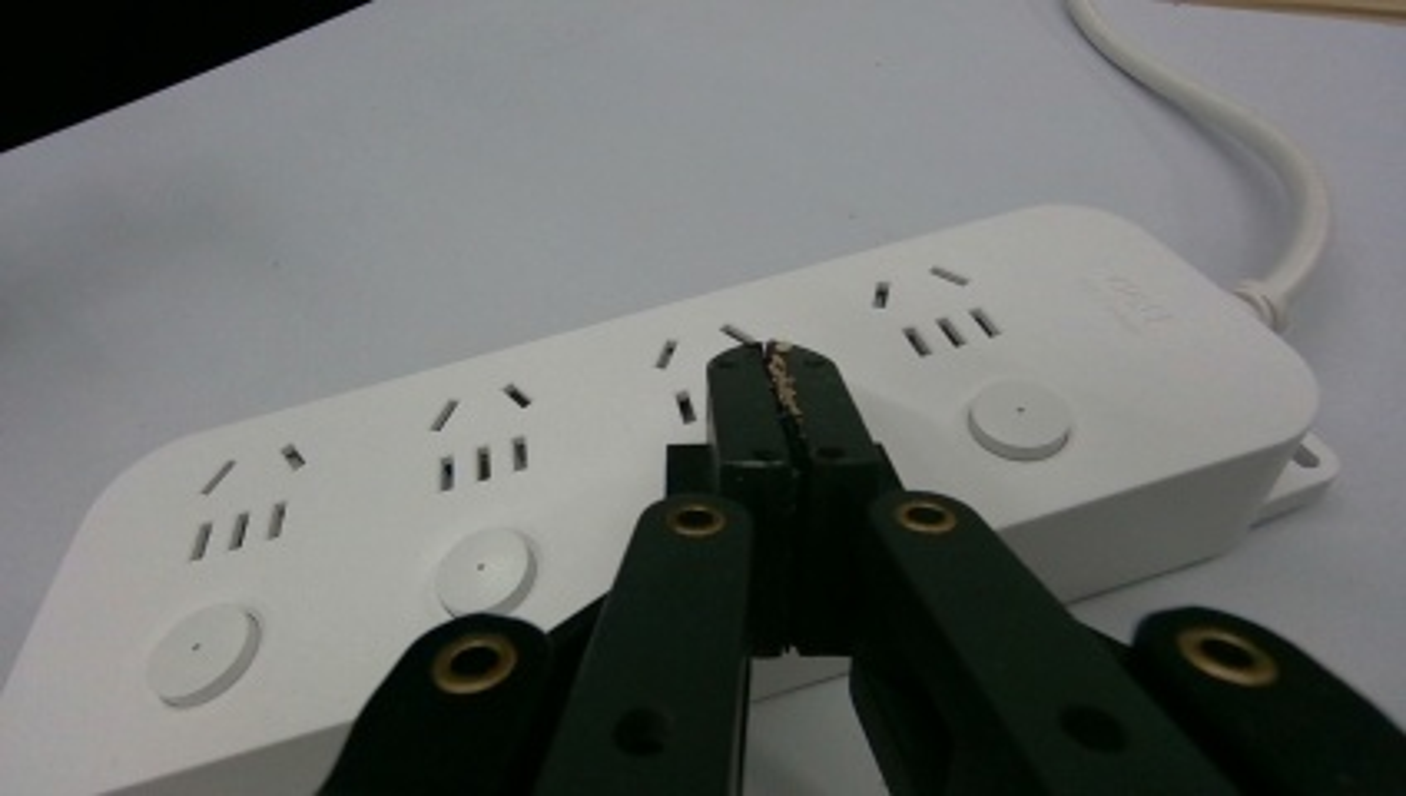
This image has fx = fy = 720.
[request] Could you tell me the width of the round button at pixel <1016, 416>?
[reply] 0.014 m
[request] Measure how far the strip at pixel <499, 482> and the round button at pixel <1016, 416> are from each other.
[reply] 0.082 m
